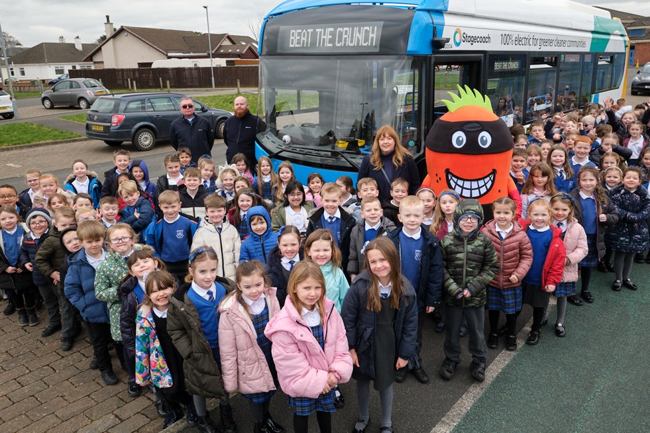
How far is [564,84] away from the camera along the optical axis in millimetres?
10323

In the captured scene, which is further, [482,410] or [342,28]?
[342,28]

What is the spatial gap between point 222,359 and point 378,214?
1795 millimetres

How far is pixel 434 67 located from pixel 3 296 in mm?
5840

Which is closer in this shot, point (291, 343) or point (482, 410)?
point (291, 343)

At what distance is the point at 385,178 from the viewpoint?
5843mm

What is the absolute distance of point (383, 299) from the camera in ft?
11.6

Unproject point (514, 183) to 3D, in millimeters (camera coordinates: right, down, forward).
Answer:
(2117, -367, 5718)

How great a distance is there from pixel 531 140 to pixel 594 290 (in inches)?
120

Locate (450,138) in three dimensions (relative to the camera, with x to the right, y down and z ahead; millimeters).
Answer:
(1291, -797, 5281)

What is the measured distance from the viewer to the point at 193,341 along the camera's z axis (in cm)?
355

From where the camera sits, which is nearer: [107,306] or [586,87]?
[107,306]

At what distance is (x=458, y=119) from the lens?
209 inches

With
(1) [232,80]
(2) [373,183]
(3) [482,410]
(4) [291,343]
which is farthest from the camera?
(1) [232,80]

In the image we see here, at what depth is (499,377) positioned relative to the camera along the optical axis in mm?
4415

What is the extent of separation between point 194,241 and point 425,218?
220 centimetres

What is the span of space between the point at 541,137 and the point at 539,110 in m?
1.84

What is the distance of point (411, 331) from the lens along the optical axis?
370 cm

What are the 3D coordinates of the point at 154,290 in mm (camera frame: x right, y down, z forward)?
(-1155, 501, 3596)

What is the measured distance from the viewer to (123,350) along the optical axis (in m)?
4.42

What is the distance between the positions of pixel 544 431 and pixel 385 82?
410 cm

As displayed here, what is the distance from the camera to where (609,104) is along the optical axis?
36.6ft

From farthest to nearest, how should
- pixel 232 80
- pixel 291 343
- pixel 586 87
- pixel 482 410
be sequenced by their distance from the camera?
1. pixel 232 80
2. pixel 586 87
3. pixel 482 410
4. pixel 291 343
